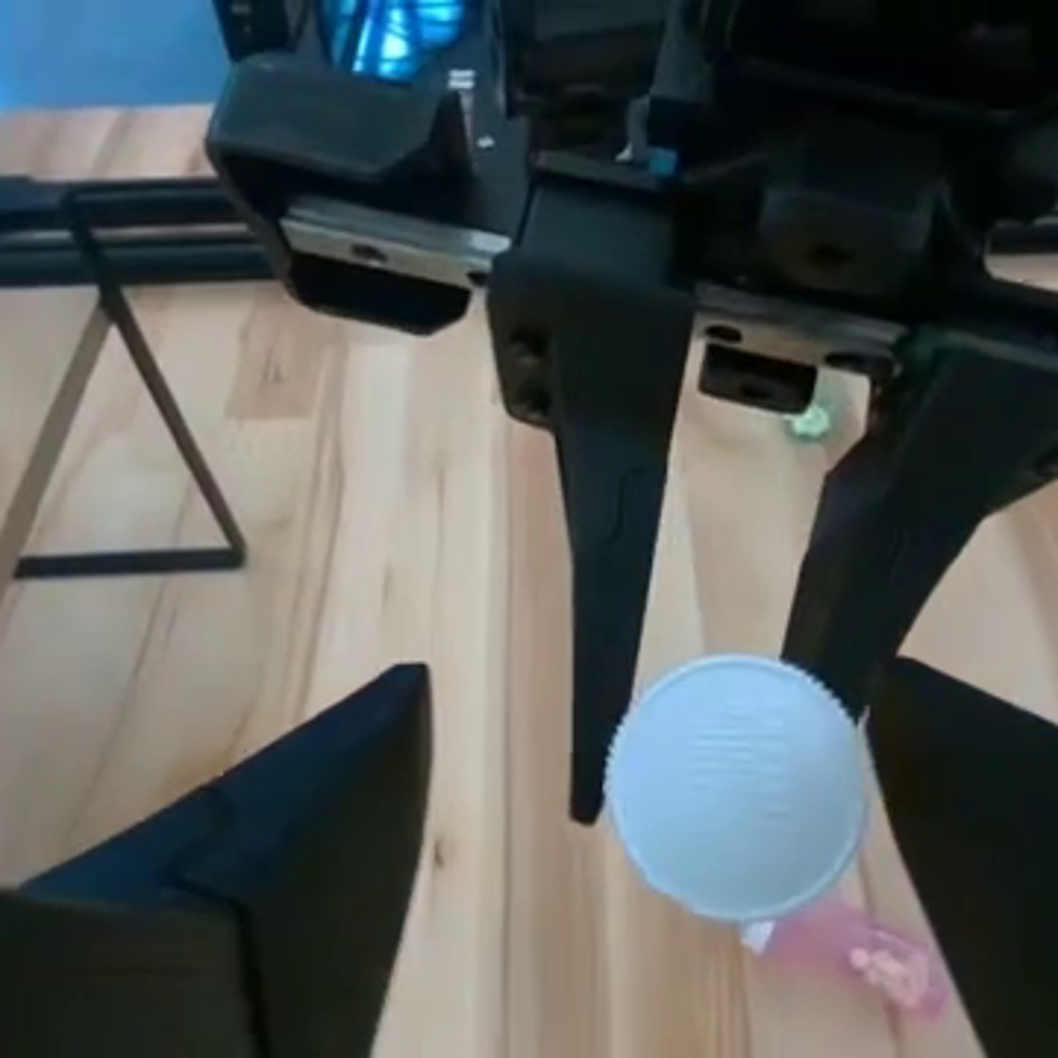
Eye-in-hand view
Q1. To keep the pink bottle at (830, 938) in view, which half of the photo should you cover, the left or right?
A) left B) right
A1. A

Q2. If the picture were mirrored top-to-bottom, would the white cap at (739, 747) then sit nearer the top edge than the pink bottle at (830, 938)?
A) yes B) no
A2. B

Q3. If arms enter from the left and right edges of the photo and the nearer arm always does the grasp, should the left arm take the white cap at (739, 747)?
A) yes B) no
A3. B

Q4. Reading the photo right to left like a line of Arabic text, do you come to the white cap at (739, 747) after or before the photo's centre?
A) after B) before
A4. B

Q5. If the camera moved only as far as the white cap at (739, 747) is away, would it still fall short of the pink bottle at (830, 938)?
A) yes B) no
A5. A

